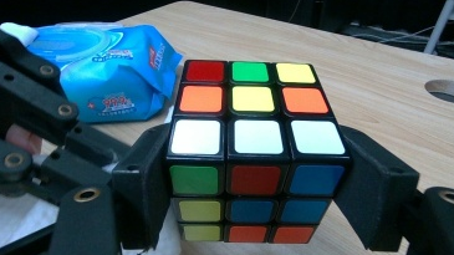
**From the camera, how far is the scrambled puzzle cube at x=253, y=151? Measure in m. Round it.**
0.07

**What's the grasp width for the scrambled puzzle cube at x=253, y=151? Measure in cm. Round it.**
5

